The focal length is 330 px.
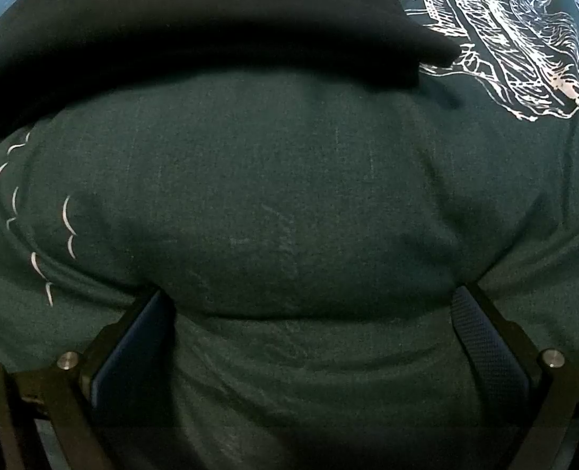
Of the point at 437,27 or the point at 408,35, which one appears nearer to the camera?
the point at 408,35

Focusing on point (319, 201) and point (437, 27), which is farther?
point (437, 27)

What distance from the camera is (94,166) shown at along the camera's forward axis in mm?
95

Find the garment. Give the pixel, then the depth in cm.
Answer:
[206, 23], 9.3 cm

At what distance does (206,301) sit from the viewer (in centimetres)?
9.7

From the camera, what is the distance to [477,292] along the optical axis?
90 mm

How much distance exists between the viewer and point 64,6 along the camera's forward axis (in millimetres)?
87

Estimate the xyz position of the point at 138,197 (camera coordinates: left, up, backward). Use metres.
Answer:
(0.045, 0.010, -0.089)

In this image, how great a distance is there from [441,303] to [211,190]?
0.081 m

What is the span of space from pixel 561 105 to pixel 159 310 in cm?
18.2

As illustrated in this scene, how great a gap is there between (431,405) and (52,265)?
139 millimetres

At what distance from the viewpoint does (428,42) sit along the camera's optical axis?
96 millimetres

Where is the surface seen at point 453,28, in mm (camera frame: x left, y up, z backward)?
(-91, 113, -136)

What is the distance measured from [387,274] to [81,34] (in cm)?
14.1

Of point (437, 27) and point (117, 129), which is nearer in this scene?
point (117, 129)

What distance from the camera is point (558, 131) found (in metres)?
0.092

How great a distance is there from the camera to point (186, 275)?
0.093m

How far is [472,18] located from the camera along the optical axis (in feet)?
0.451
